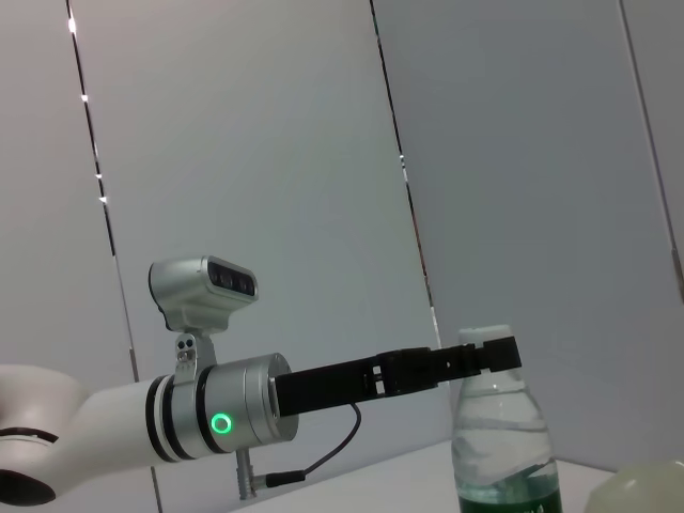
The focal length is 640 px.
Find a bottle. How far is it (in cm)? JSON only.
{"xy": [504, 464], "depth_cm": 36.9}
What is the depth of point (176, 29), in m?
0.823
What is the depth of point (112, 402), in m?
0.402
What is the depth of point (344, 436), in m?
0.850
